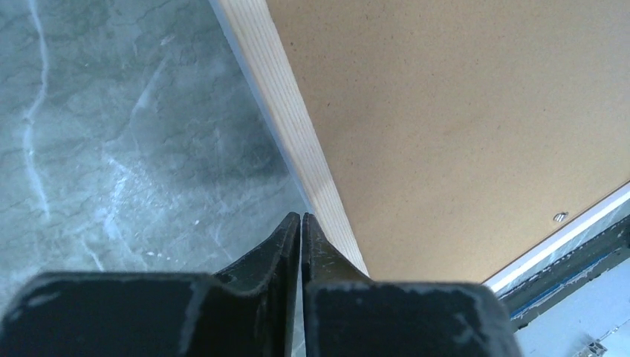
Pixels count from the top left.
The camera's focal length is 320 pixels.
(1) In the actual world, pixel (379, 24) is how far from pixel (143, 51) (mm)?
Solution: Roughly 96 mm
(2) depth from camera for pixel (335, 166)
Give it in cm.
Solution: Roughly 16.7 cm
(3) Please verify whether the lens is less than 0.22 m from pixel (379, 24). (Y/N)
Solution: Y
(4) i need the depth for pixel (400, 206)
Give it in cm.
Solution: Roughly 20.3 cm
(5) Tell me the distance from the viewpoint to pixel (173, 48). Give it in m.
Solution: Roughly 0.120 m
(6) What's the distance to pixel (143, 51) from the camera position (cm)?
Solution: Roughly 11.6 cm
